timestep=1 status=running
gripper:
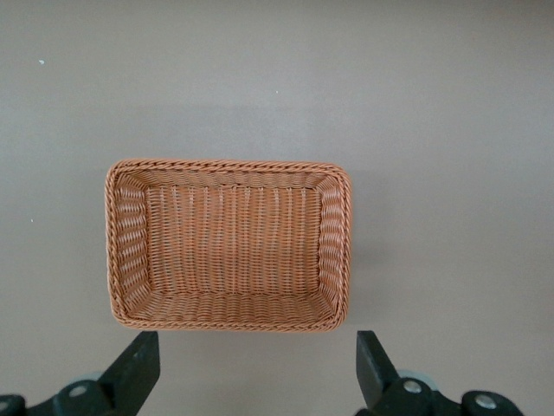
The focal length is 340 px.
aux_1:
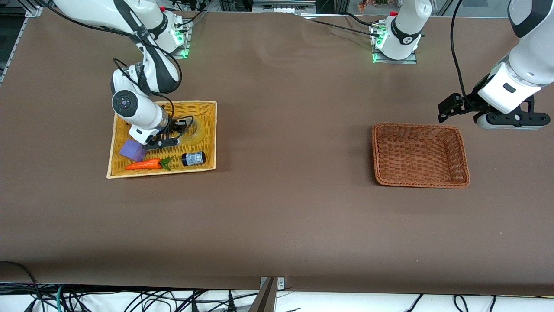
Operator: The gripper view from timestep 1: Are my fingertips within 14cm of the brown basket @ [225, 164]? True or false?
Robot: False
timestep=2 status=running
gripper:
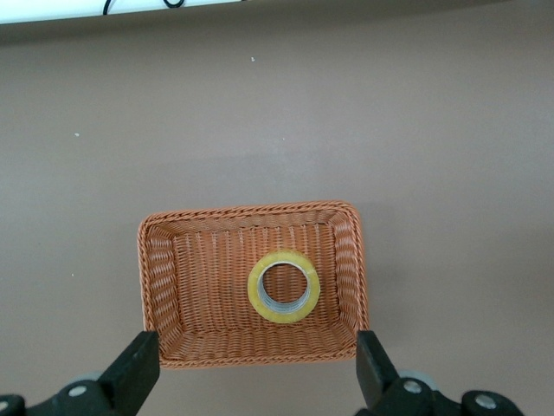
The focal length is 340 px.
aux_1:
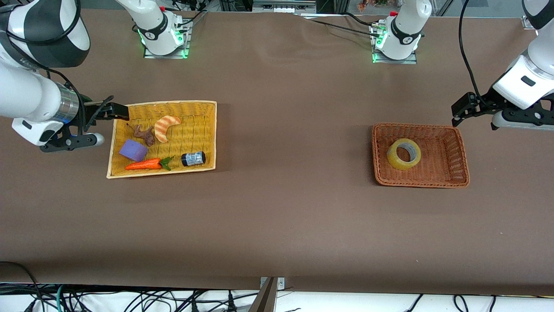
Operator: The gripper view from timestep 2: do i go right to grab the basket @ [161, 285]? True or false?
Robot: False
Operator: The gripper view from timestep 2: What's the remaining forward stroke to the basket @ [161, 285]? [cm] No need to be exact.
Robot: Around 37cm forward.
